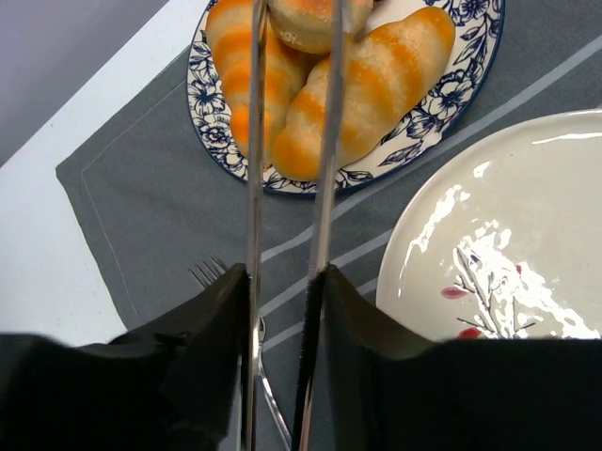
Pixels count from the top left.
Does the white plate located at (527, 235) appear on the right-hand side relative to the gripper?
Yep.
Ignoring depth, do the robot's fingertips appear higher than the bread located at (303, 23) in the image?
Nope.
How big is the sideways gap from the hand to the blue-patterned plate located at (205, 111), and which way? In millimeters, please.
66 to the left
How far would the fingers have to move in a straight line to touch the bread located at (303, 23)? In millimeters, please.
128
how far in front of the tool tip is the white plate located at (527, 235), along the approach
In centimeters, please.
3.8
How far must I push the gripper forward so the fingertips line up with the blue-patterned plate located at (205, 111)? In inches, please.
6.3
